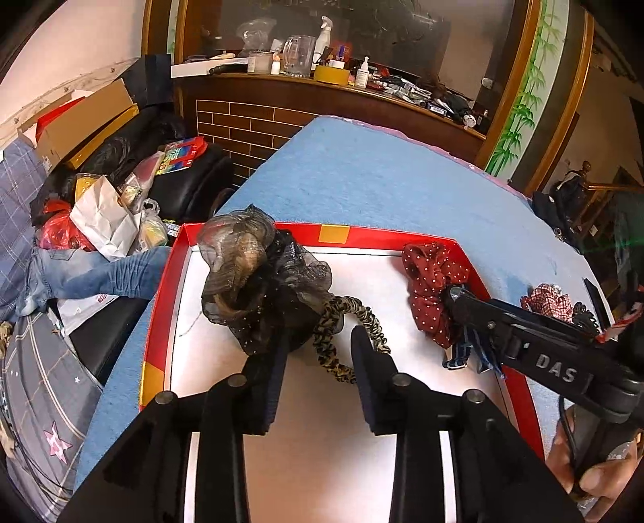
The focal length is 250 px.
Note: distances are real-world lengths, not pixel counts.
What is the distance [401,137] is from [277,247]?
1.817ft

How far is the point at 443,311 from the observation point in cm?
17.2

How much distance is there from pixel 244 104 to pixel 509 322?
94.3 cm

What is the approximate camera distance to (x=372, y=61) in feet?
2.093

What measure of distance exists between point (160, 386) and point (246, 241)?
101 mm

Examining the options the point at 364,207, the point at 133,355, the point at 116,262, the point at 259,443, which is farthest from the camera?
the point at 116,262

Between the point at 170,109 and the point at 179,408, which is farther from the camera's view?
the point at 170,109

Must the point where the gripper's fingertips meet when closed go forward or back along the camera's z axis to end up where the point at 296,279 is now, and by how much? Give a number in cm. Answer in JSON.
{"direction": "forward", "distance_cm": 2.5}

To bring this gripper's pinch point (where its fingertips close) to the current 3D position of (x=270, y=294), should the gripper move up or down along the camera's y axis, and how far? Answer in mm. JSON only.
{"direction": "up", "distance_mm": 21}

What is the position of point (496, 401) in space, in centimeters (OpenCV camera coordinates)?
(15.2, 11.4, 15.0)

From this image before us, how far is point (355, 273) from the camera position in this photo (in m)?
0.208

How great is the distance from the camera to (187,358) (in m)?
0.137

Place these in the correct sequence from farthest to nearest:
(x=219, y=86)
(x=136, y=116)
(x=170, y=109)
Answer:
(x=170, y=109) > (x=219, y=86) > (x=136, y=116)

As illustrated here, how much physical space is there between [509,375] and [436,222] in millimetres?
219

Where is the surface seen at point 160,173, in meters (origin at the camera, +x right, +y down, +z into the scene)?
(-0.566, -0.340, 0.695)

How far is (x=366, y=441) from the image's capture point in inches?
4.87

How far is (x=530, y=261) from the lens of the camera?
311mm

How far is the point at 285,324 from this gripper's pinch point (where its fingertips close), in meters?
0.022

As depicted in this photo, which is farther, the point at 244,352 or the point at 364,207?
the point at 364,207

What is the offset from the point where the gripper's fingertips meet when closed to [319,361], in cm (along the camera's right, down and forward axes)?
(0.0, 2.3, 1.8)

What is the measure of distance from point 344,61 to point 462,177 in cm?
57.8

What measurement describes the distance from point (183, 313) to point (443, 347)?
198mm

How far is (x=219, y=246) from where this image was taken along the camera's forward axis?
10.8 cm

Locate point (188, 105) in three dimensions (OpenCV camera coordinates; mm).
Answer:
(-561, -703, 774)

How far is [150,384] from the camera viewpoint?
0.102 m

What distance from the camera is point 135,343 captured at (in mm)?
141

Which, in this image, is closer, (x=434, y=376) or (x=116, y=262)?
(x=434, y=376)
